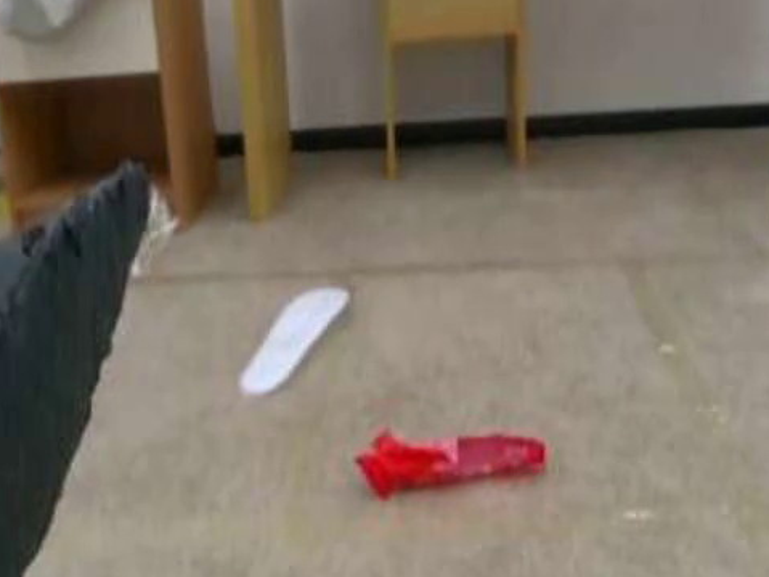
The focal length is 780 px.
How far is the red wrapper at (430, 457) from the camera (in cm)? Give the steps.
Physical size ≈ 21.6 cm
Edges: (361, 469), (537, 439)
Size in pixels = √((537 - 361)² + (469 - 439)²) = 179 px
Distance from the camera = focal length · physical size / size in pixels = 780 · 21.6 / 179 = 94.1 cm
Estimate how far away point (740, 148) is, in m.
1.953
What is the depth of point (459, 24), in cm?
186.7
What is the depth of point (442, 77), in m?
2.126
